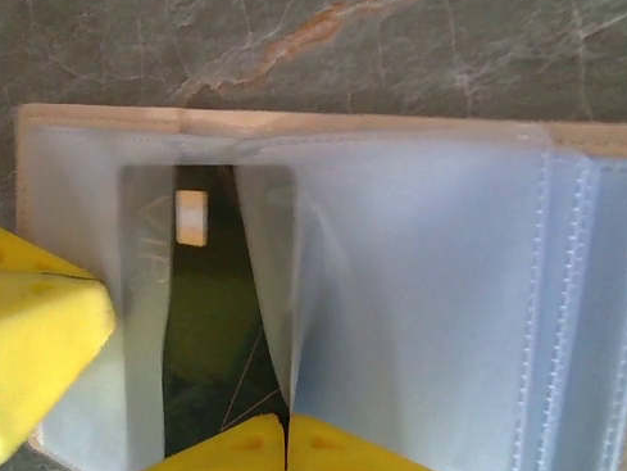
**Question:** distance from camera to the spot at x=500, y=90? In centimetres, please. A rough figure will do. Return JSON.
**Answer:** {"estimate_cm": 9}

**Question:** I'm wondering how far the spot at x=350, y=95 is from the spot at x=40, y=240. In centimetres, please. A rough figure will do. Return JSON.
**Answer:** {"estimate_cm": 10}

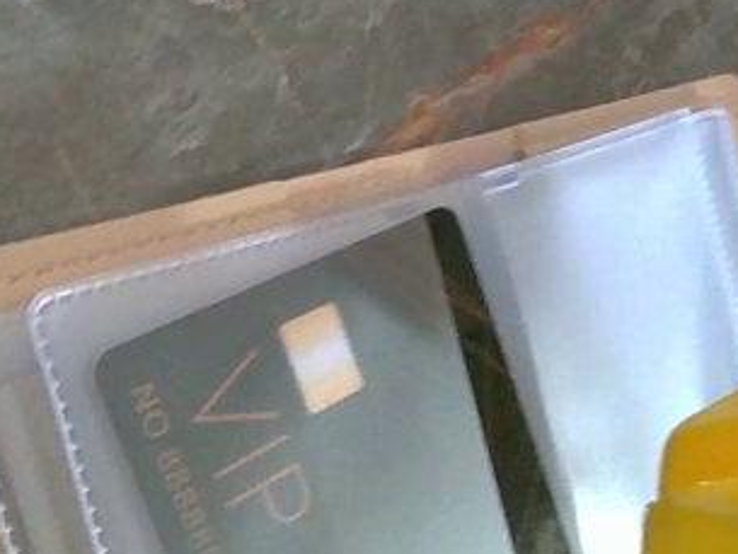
**Question:** distance from camera to the spot at x=385, y=97? In centimetres, please. A rough figure will do. Return JSON.
**Answer:** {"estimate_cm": 13}

**Question:** I'm wondering how far the spot at x=606, y=429 is from the spot at x=702, y=76. In centimetres, please. A rough figure will do. Return JSON.
**Answer:** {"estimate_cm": 7}

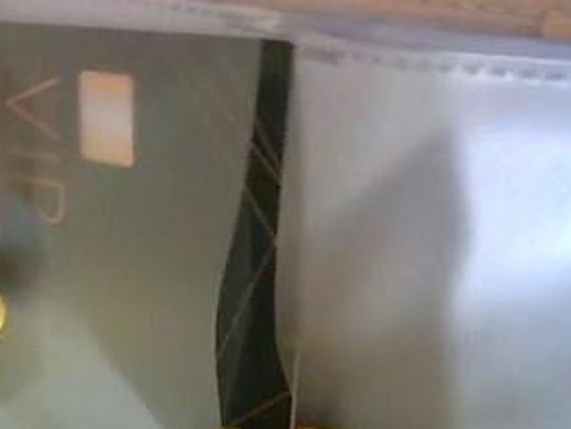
**Question:** distance from camera to the spot at x=116, y=122? In centimetres, please. A rough figure will do. Return JSON.
**Answer:** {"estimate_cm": 10}

**Question:** I'm wondering how far the spot at x=116, y=122 is from the spot at x=476, y=392. In centimetres, please. A rough figure will do. Return JSON.
**Answer:** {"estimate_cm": 6}

